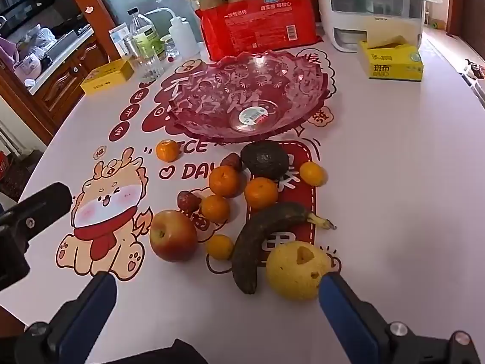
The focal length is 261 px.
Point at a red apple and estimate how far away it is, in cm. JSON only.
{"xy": [173, 236], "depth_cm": 31.6}
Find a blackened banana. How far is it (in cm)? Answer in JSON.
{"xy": [246, 249], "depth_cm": 30.6}
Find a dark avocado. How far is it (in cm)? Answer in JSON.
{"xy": [264, 159], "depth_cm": 34.6}
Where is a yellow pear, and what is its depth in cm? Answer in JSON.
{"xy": [296, 269], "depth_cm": 24.6}
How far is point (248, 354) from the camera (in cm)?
26.4
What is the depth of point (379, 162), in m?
0.340
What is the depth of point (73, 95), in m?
1.493
